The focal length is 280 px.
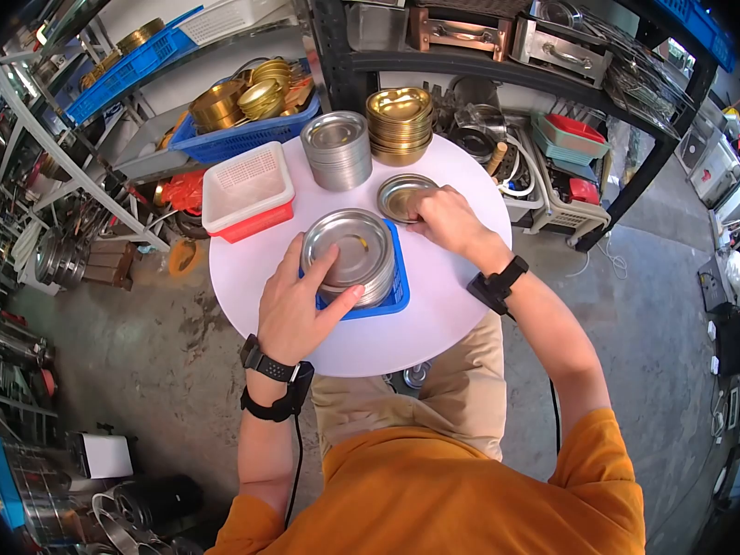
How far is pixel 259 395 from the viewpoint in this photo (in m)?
0.29

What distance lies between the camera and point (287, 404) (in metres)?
0.32

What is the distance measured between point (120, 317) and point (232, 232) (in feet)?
5.35

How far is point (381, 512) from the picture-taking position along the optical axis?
0.22 metres

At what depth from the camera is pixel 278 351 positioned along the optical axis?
0.28 meters

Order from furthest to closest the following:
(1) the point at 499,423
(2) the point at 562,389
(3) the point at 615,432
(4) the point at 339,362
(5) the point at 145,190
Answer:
(5) the point at 145,190 > (1) the point at 499,423 > (4) the point at 339,362 > (2) the point at 562,389 > (3) the point at 615,432

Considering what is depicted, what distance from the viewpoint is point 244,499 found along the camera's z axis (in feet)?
0.84

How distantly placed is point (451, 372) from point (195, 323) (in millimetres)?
1250

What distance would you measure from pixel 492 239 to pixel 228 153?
88.7cm

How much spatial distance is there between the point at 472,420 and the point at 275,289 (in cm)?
42.6

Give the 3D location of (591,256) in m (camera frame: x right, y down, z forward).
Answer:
(1.148, -0.107, 1.135)

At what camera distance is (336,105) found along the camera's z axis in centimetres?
74.4

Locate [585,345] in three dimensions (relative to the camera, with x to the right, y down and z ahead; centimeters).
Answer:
(26.7, 8.4, 26.9)

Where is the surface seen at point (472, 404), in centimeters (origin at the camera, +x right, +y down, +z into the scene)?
(19.7, 24.1, 47.7)

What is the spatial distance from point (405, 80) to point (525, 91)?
1.853ft

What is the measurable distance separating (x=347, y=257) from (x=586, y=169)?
44.26 inches

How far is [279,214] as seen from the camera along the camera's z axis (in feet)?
1.56

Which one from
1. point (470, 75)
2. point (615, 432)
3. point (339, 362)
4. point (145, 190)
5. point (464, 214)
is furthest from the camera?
point (145, 190)

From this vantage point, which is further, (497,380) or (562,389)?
(497,380)

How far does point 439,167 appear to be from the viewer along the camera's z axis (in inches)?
21.25

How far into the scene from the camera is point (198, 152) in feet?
2.65

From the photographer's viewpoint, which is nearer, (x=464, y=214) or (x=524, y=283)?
(x=524, y=283)

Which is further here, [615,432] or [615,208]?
[615,208]
